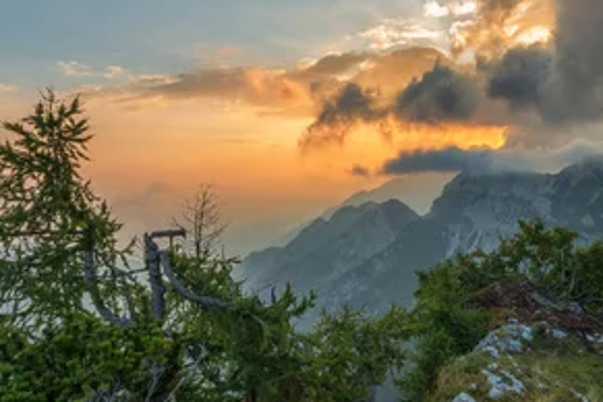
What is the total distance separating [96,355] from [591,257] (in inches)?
1145

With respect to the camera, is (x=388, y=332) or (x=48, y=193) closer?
(x=48, y=193)

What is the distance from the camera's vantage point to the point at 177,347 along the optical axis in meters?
10.6

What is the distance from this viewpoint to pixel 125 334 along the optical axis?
32.2ft

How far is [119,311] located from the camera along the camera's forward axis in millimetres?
15649

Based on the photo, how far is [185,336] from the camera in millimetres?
10726

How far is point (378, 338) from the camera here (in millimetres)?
20770

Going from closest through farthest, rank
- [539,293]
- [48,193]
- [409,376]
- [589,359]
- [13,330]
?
[13,330] < [48,193] < [589,359] < [409,376] < [539,293]

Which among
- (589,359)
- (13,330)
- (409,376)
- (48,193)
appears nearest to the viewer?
(13,330)

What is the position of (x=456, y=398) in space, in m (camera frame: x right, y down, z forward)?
(3.62, 4.61, 12.48)

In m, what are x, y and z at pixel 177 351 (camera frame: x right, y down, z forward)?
(-2.15, 2.74, 10.63)

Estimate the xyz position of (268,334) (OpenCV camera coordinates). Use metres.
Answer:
(-0.75, 3.48, 14.72)

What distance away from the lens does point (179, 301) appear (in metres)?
15.9

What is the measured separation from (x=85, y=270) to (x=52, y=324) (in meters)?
2.77

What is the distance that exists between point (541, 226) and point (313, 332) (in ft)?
75.1

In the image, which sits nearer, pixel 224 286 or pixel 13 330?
pixel 13 330

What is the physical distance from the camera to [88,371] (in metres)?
8.47

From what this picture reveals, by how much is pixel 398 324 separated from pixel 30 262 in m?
12.2

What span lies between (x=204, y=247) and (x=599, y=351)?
15.3 m

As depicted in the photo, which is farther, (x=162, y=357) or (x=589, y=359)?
(x=589, y=359)

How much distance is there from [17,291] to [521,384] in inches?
505

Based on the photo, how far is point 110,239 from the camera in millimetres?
15726

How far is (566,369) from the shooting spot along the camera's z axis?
655 inches
